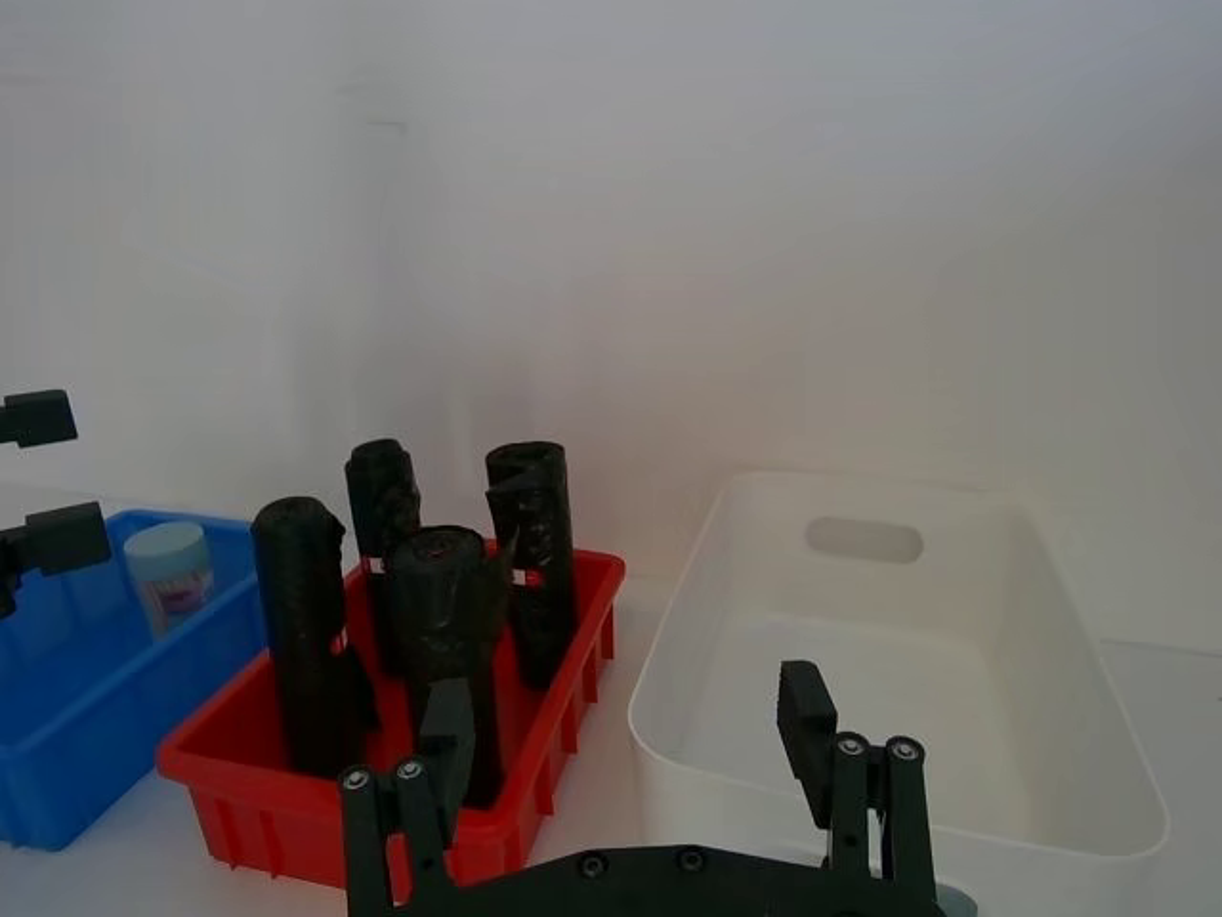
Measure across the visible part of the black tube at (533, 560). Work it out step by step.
Real size ≈ 15.9 cm
Endpoints: (523, 445), (544, 688)
Size in the image = √((544 − 523)² + (688 − 445)²) = 244 px
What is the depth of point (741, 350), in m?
0.538
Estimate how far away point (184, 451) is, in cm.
72.1
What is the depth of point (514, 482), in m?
0.428
